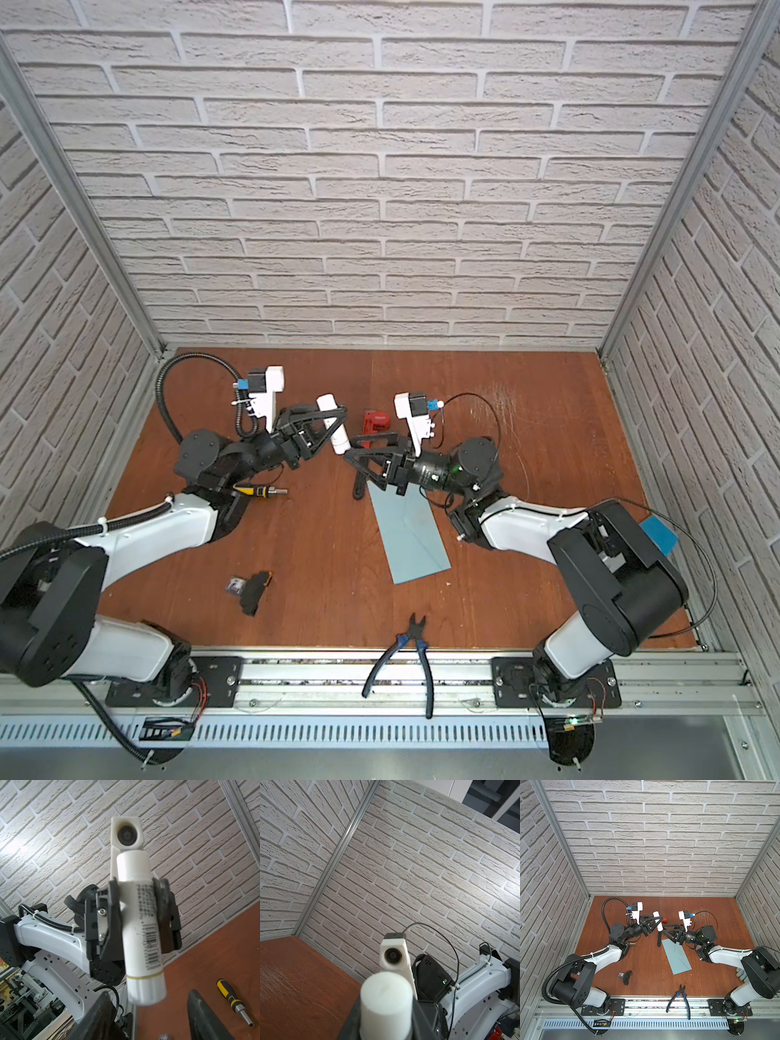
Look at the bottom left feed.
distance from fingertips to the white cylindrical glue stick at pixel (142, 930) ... 1.6 inches
